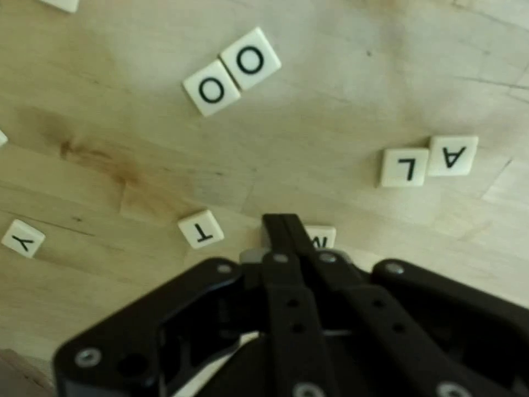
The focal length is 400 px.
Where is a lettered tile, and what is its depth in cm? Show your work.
Location: (249, 58)
Edge pixels: (230, 72), (271, 46)
Apparent size = √((271 - 230)² + (72 - 46)²) = 49 px
Actual size ≈ 1.9 cm
Depth = focal length × actual size / apparent size = 400 × 1.9 / 49 = 15.5 cm
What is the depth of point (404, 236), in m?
0.21
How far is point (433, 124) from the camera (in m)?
0.18
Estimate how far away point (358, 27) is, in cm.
15.9
